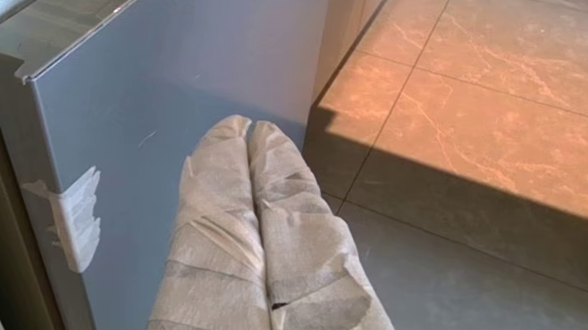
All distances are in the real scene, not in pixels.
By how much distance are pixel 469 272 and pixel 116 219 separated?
3.003ft

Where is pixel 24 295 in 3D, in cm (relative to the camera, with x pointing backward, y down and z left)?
(-52.4, 12.4, 25.6)

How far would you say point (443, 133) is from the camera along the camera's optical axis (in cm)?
152.3

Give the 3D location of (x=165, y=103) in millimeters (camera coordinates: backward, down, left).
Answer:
(-493, -53, 112)

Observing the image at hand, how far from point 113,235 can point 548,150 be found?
1.287 meters

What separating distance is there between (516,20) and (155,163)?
1674 mm

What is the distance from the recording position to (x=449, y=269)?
4.050 ft

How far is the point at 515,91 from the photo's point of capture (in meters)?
1.678

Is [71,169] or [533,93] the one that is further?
[533,93]

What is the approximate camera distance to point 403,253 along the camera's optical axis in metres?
1.246

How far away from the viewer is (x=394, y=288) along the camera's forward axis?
1.183m

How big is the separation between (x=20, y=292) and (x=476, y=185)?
3.638 ft

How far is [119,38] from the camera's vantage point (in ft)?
1.289

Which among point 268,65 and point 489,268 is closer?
point 268,65

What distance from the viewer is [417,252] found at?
1252 millimetres

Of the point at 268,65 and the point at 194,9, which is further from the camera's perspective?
the point at 268,65

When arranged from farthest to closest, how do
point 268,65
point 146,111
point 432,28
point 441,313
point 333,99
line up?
point 432,28 → point 333,99 → point 441,313 → point 268,65 → point 146,111

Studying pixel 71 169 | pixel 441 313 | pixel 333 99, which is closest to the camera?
pixel 71 169

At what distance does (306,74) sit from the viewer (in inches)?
36.32

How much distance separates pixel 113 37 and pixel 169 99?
11.8 cm

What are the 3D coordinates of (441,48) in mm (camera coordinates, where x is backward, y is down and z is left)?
(-1774, -332, -402)

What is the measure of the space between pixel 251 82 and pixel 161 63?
0.233 meters

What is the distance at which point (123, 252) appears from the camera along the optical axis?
0.515 m
